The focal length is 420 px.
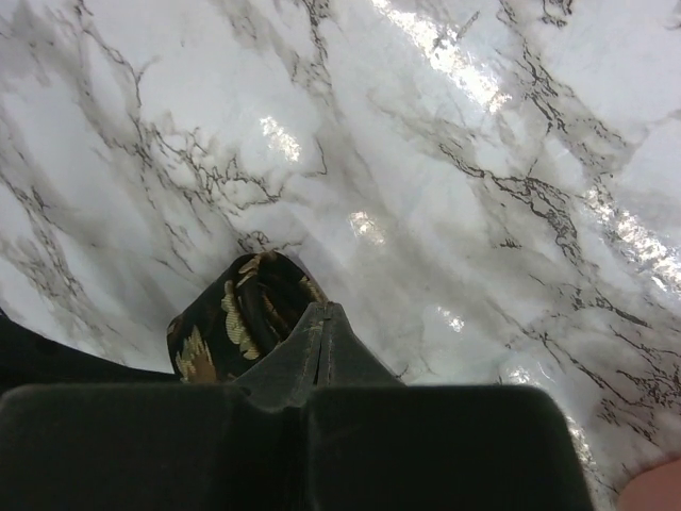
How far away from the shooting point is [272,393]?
2.87 inches

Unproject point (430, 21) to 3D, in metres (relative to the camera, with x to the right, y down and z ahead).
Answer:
(0.033, -0.089, 0.157)

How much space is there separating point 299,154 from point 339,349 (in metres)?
0.114

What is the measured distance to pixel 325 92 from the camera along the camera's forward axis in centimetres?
17.7

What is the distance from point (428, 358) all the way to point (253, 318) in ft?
0.270

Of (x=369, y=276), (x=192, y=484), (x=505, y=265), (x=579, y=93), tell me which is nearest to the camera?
(x=192, y=484)

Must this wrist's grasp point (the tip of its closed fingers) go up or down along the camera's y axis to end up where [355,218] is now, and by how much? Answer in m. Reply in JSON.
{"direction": "up", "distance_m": 0.037}

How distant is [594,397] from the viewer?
0.557 feet

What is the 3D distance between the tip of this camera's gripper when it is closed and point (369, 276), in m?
0.047

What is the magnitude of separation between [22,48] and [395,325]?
0.253m

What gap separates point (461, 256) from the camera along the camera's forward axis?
0.174m

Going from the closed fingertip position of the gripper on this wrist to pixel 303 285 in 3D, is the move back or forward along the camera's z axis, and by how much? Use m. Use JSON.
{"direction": "forward", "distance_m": 0.038}

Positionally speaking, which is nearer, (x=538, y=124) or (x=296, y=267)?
(x=538, y=124)

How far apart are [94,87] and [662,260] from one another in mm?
273

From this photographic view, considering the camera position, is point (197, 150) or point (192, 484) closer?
point (192, 484)

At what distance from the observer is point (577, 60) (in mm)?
144

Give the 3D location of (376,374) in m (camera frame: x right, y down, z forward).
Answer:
(0.007, 0.023, 0.084)

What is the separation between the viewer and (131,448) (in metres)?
0.031

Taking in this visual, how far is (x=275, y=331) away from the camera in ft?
0.536

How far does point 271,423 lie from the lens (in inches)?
1.73

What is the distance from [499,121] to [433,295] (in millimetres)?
75

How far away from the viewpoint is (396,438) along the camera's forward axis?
3.1 cm

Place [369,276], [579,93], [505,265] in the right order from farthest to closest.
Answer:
[369,276]
[505,265]
[579,93]

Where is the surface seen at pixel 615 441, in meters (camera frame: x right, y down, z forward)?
(0.113, 0.076, 0.171)

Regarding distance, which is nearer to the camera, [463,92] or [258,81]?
[463,92]

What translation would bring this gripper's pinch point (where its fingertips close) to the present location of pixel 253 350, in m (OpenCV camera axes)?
(-0.028, 0.016, 0.012)

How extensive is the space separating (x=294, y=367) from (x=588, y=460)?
0.159m
